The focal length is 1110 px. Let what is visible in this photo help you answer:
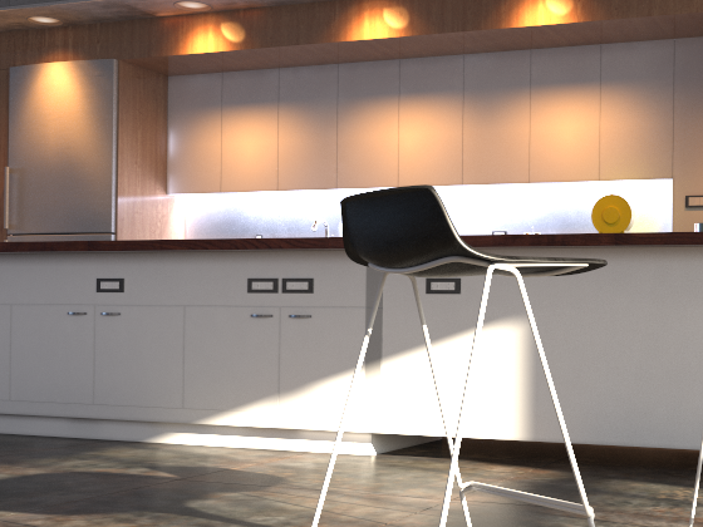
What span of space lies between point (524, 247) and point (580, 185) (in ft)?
10.1

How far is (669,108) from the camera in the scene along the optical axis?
22.9 feet

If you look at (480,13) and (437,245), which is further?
(480,13)

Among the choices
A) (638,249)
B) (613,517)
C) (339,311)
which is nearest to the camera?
(613,517)

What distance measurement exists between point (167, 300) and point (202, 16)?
321 centimetres

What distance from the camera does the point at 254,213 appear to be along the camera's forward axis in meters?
8.68

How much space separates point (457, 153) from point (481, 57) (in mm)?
673

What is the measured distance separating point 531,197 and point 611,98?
0.90 meters

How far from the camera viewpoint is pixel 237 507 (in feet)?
11.8

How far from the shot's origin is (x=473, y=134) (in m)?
7.61

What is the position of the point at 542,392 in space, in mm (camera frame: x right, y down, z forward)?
(788, 531, 4526)

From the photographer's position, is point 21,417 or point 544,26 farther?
point 544,26

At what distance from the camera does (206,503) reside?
3.67m

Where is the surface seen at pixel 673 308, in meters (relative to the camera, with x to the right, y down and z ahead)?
(1.27, 0.17, 4.29)

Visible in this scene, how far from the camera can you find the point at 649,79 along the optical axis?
705cm

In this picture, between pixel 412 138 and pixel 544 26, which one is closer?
pixel 544 26

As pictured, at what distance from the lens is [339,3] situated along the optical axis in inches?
296

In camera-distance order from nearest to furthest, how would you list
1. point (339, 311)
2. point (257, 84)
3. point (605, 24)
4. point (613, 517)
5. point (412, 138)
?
point (613, 517), point (339, 311), point (605, 24), point (412, 138), point (257, 84)

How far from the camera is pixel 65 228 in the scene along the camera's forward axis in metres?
8.40

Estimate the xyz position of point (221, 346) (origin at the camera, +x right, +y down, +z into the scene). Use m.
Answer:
(-0.59, 0.39, 5.27)

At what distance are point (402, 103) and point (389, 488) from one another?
4363mm

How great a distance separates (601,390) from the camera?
14.5 feet

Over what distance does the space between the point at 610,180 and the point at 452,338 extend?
9.33 feet
